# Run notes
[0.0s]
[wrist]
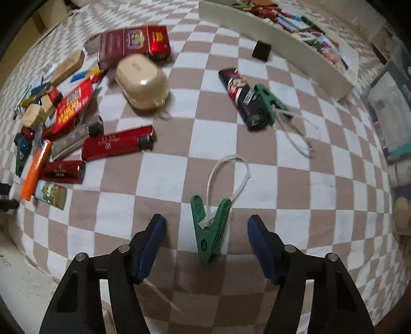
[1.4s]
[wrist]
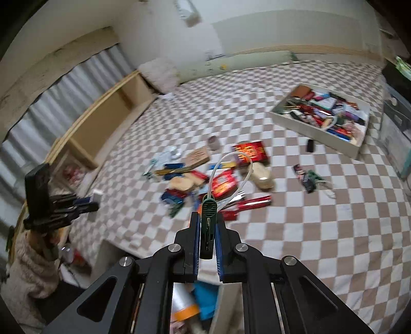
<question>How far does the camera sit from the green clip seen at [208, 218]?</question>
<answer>About 115 millimetres.</answer>
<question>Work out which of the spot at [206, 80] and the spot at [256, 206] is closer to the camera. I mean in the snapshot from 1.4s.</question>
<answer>The spot at [256, 206].</answer>
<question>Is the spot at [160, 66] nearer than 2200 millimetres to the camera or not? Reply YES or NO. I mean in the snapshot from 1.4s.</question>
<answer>YES.</answer>
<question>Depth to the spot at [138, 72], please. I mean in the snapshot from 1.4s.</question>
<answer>About 923 millimetres.</answer>
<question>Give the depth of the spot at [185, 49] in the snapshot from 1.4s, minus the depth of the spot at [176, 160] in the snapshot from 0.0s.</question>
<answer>853 millimetres.</answer>
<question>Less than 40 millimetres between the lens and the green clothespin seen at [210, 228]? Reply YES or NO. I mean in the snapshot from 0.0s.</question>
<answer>NO.</answer>
